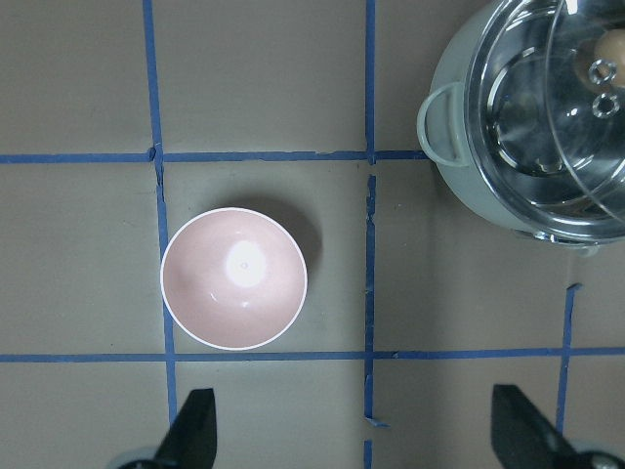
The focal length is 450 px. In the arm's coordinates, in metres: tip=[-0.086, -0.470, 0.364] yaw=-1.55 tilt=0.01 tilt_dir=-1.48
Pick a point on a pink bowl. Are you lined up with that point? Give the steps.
Pink bowl: pixel (232, 268)
Going straight down, the gripper lands at: (323, 250)
Gap right in the picture ≈ -0.105 m
Gap up in the picture ≈ -0.018 m
Picture right, in the arm's axes = (cos(yaw), sin(yaw)) = (cos(-1.55), sin(-1.55)) = (0.021, -1.000)
Picture up, in the arm's axes = (-sin(yaw), cos(yaw)) = (1.000, 0.021)
Move = gap right * picture right + gap up * picture up = -0.105 * (0.021, -1.000) + (-0.018) * (1.000, 0.021) = (-0.020, 0.105) m
New position = tip + move = (-0.086, -0.470) + (-0.020, 0.105) = (-0.106, -0.365) m
Length of the move = sqrt((-0.020)^2 + 0.105^2) = 0.107 m
Lined up (within 0.02 m)? 0.107 >= 0.02, so no
